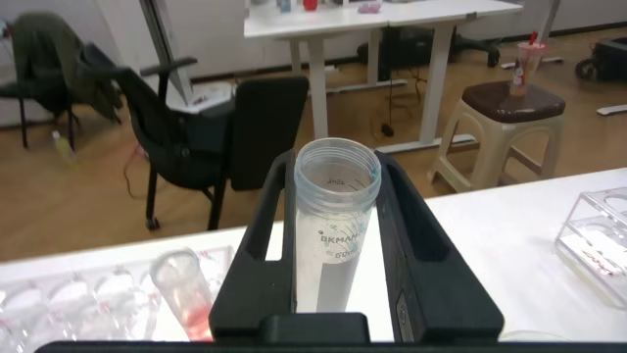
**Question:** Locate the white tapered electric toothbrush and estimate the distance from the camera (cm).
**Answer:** I don't see a white tapered electric toothbrush.

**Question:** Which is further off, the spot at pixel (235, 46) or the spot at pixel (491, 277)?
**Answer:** the spot at pixel (235, 46)

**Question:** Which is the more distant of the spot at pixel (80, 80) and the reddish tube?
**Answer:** It's the spot at pixel (80, 80).

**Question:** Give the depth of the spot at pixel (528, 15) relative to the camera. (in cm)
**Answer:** Its depth is about 308 cm.

